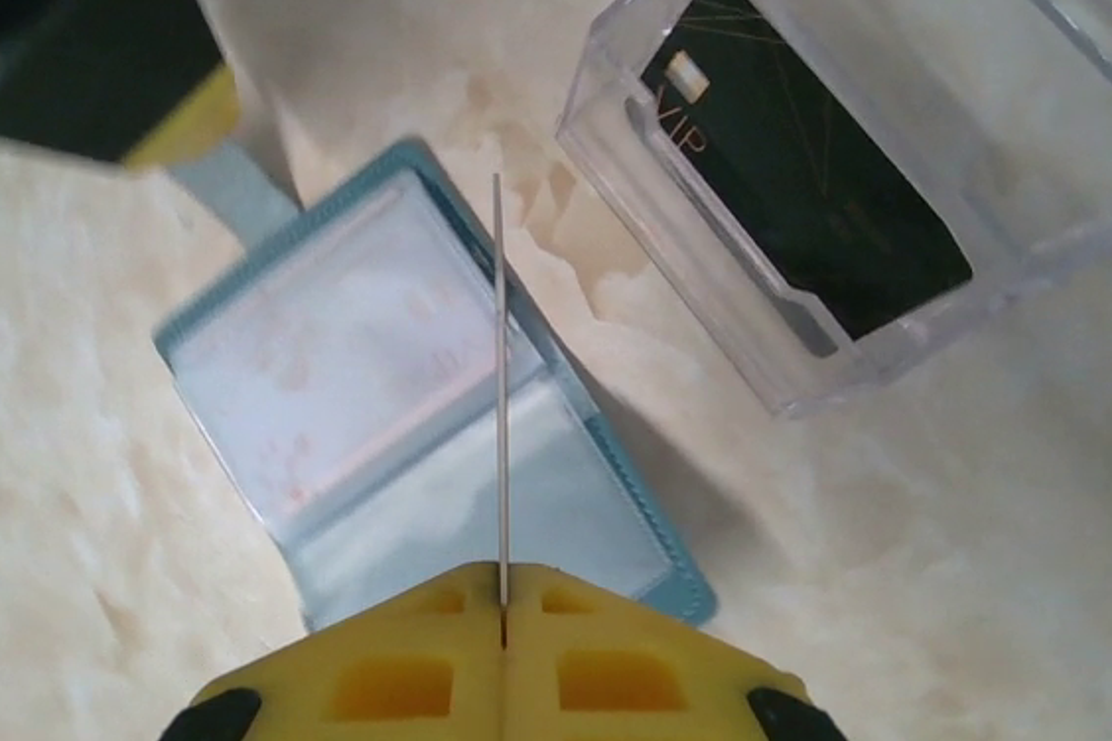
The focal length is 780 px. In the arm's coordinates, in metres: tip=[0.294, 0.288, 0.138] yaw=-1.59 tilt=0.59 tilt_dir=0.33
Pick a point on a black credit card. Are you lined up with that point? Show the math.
Black credit card: pixel (821, 166)
Spot straight below the gripper: (596, 493)
Offset right in the image ≈ 0.053 m
Offset up in the image ≈ 0.074 m
Image right, in the arm's axes = (cos(yaw), sin(yaw)) = (cos(-1.59), sin(-1.59)) = (-0.019, -1.000)
Image up, in the arm's axes = (-sin(yaw), cos(yaw)) = (1.000, -0.019)
Move = offset right · image right + offset up · image up = 0.053 · (-0.019, -1.000) + 0.074 · (1.000, -0.019) = (0.073, -0.054) m
Target = tip + move = (0.294, 0.288) + (0.073, -0.054) = (0.367, 0.234) m
Distance to move = √(0.073² + (-0.054)²) = 0.091 m
Lined up (within 0.02 m)? 0.091 ≥ 0.02, so no
